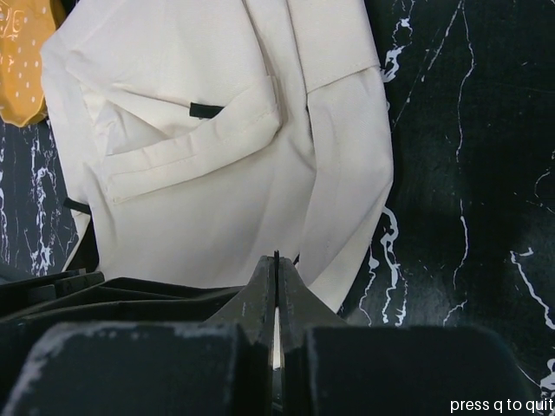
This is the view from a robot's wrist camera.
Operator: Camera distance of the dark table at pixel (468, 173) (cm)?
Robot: 19.9 cm
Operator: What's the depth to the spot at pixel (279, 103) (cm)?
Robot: 23.4 cm
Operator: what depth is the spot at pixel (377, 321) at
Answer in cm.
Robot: 23.2 cm
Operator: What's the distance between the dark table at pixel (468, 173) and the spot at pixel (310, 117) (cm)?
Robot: 10.3 cm
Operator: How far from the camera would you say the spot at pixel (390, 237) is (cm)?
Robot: 22.4 cm
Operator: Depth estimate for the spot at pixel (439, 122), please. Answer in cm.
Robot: 20.6 cm
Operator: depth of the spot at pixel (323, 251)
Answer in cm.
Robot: 21.8 cm
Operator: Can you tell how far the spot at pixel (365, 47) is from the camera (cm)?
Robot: 20.1 cm
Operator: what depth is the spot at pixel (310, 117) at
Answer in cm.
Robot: 22.4 cm
